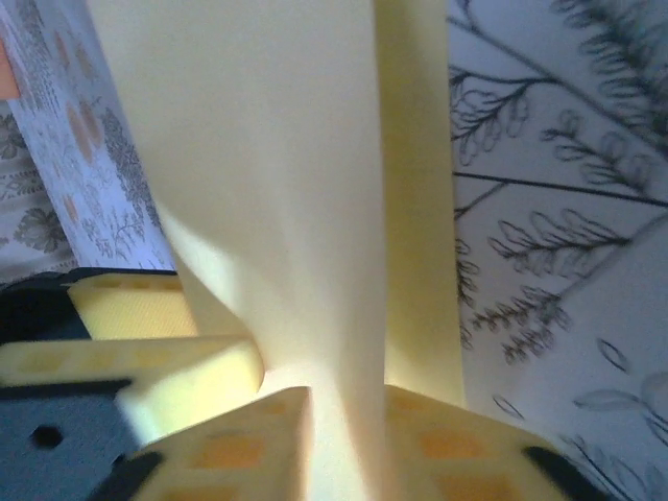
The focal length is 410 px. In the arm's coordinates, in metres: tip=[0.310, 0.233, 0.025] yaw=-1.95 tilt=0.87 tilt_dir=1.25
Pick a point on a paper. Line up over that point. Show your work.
Paper: pixel (270, 177)
Spot straight below the gripper: (358, 393)
Gap right in the picture ≈ -0.029 m
Gap up in the picture ≈ 0.046 m
Picture right, in the arm's axes = (cos(yaw), sin(yaw)) = (cos(-1.95), sin(-1.95)) = (-0.370, -0.929)
Picture up, in the arm's axes = (-sin(yaw), cos(yaw)) = (0.929, -0.370)
Move = gap right × picture right + gap up × picture up = -0.029 × (-0.370, -0.929) + 0.046 × (0.929, -0.370) = (0.053, 0.010) m
New position = tip + move = (0.310, 0.233) + (0.053, 0.010) = (0.363, 0.243) m
Distance to move = √(0.053² + 0.010²) = 0.054 m
Lined up before moving (within 0.02 m)? 0.054 ≥ 0.02, so no
